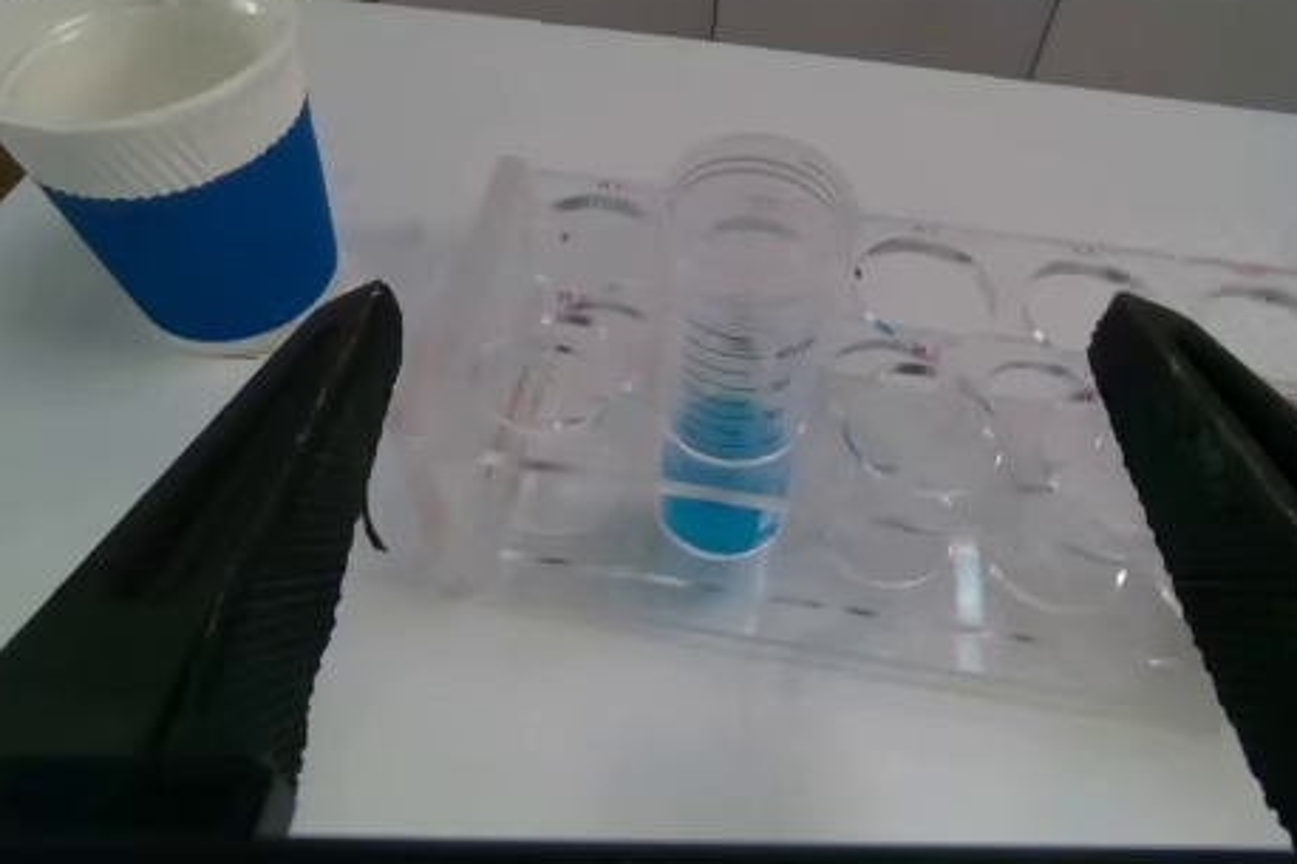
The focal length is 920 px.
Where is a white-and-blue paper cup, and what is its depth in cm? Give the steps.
Position in the image: (126, 72)
Edge pixels: (72, 226), (295, 29)
Size in the image = sqrt((295 - 72)^2 + (226 - 29)^2) = 298 px
Physical size ≈ 7.4 cm
Distance from the camera = focal length * physical size / size in the image = 920 * 7.4 / 298 = 22.8 cm
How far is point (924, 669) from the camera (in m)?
0.21
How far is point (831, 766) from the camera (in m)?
0.20
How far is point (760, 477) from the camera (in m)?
0.18
